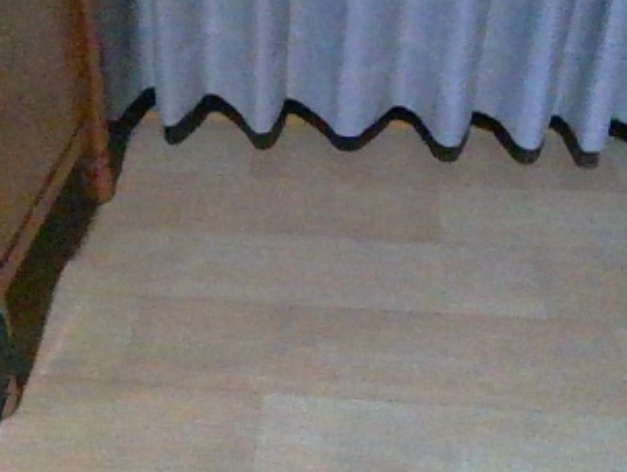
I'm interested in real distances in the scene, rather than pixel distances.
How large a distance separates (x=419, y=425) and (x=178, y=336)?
0.258 metres

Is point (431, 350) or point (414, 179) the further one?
point (414, 179)

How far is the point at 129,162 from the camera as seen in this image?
3.644 ft

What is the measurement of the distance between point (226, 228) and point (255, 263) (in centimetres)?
7.6

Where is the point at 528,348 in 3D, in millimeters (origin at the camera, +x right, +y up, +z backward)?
(222, -115, -882)

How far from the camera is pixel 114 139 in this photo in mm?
1150

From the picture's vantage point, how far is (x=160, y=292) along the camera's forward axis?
91.6 centimetres

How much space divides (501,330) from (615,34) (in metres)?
0.413

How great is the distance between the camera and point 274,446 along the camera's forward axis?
761mm

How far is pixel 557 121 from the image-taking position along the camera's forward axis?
1.225m

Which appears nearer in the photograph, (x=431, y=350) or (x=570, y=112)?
(x=431, y=350)

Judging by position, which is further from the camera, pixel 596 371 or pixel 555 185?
pixel 555 185

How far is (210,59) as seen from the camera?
3.597 ft

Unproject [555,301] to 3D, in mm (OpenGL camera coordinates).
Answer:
(269, -71, -944)

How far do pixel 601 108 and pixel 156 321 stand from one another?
2.109ft

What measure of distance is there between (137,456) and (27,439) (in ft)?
0.342

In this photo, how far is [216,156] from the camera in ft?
3.735

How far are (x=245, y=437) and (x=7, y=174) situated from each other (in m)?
0.317

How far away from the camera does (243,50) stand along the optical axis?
3.555ft

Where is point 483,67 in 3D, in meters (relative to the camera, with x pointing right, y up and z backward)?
(0.227, 0.227, -1.104)

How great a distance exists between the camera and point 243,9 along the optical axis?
1046 mm
